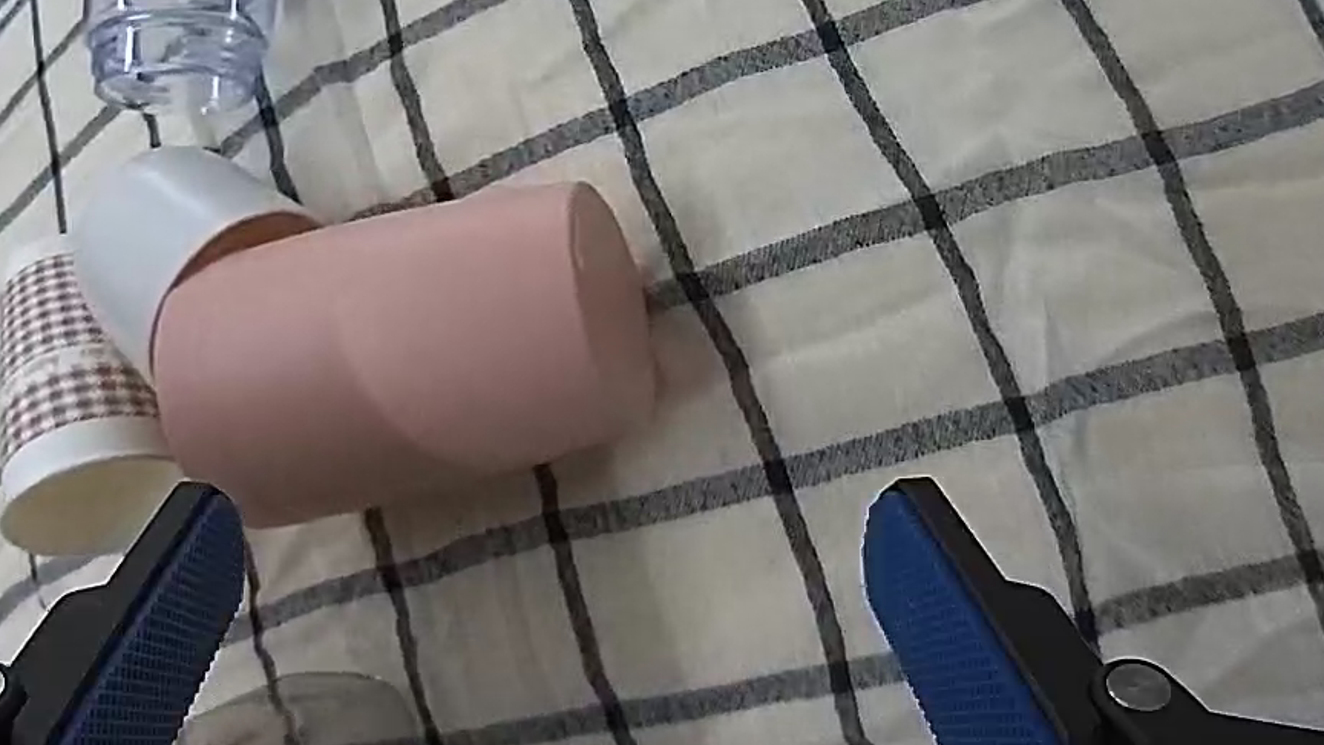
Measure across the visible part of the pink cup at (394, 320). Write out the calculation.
Actual size: about 6.3 cm
Edges: (371, 218), (433, 488)
Size in pixels = sqrt((433 - 371)^2 + (488 - 218)^2) = 277 px
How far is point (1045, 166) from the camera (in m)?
0.197
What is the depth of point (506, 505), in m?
0.242
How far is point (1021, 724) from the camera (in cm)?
7.1
